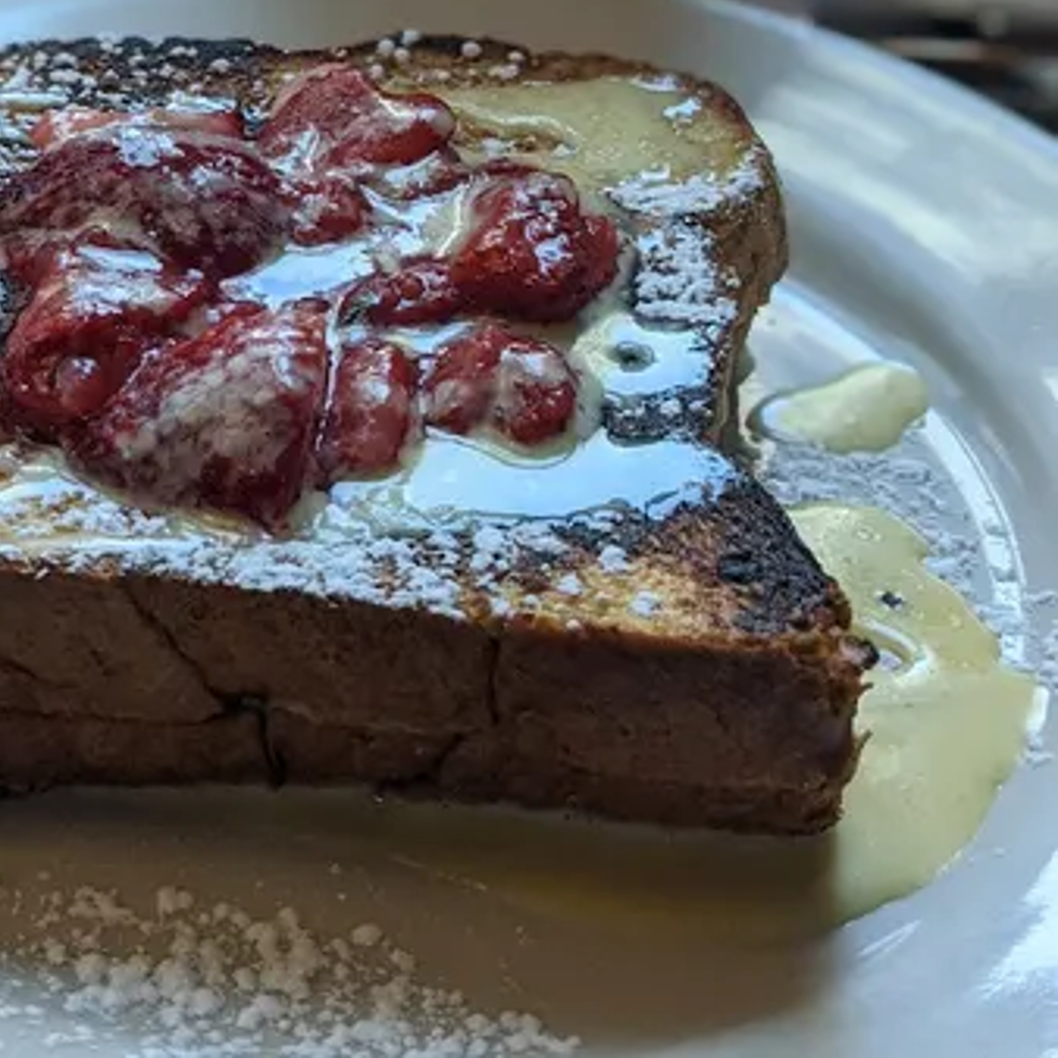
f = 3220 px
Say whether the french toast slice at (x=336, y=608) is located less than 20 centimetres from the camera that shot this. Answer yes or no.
No

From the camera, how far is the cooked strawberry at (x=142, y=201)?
37.4 centimetres

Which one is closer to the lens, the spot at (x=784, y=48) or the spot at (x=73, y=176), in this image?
The spot at (x=73, y=176)

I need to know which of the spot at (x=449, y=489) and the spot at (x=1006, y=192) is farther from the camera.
The spot at (x=1006, y=192)

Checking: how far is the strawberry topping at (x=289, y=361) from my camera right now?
34.7 centimetres

